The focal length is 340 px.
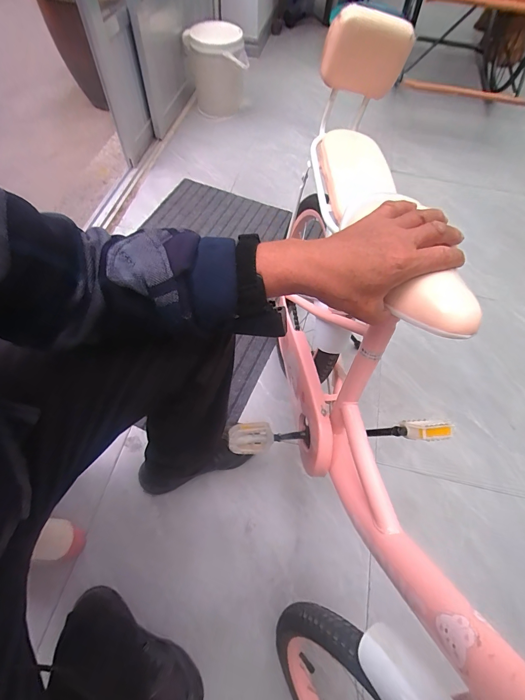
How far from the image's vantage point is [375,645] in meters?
0.351

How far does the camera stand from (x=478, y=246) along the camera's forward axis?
122.3cm

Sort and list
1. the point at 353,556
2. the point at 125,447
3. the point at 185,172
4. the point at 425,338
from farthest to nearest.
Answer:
1. the point at 185,172
2. the point at 425,338
3. the point at 125,447
4. the point at 353,556

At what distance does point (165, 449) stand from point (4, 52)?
6.335 feet

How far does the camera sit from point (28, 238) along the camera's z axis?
269mm

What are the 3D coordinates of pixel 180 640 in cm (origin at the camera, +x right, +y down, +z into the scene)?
(-15.4, 54.6, 63.6)

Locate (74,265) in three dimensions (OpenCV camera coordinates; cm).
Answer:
(-16.7, -7.5, 29.9)

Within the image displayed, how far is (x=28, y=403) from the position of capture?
38.6 cm

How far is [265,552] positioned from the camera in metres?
0.712

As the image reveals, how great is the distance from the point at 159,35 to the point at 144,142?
33.0 cm

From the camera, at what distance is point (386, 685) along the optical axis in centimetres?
33.2

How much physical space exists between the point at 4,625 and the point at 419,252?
543 millimetres

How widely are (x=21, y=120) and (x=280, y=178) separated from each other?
117.3cm

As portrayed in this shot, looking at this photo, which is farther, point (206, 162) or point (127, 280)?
point (206, 162)

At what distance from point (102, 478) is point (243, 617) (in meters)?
0.414

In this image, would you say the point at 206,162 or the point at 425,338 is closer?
the point at 425,338

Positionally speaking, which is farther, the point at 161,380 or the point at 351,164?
the point at 351,164

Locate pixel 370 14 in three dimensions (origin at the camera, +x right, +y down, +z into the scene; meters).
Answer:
(0.154, -0.479, 0.481)

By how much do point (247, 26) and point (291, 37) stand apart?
0.254 metres

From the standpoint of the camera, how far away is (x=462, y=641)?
0.277m

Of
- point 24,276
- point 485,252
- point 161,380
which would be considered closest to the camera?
point 24,276

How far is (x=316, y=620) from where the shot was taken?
0.436 meters

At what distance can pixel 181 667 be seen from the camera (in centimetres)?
59.8
